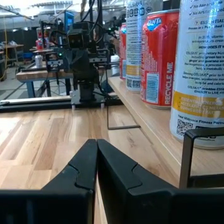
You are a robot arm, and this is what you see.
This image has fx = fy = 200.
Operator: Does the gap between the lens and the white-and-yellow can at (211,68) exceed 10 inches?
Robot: No
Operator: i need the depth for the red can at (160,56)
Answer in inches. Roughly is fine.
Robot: Estimated at 10 inches.
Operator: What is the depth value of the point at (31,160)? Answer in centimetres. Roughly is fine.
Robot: Around 43 centimetres.
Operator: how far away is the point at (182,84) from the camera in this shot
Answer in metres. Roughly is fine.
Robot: About 0.18 metres from the camera.
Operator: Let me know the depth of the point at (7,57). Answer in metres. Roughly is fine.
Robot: Roughly 4.53 metres.
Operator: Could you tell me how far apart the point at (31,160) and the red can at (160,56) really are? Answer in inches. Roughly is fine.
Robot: Roughly 13 inches.
